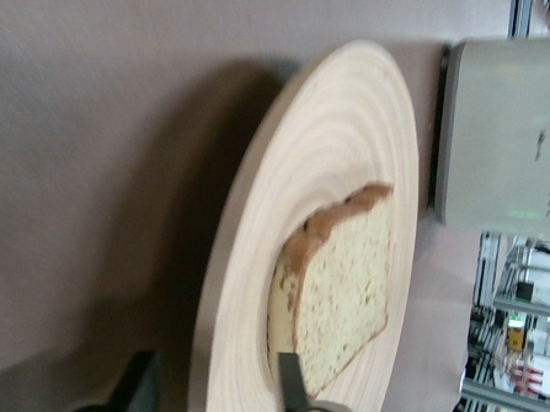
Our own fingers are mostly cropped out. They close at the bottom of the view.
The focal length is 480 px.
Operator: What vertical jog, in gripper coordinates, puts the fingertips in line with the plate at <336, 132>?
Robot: Move 100 millimeters up.
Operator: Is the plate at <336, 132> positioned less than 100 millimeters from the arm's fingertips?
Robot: No.
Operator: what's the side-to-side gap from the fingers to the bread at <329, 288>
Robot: I'd say 56 millimeters to the right.
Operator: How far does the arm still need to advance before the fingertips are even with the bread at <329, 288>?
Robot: 100 millimeters in the pointing direction.
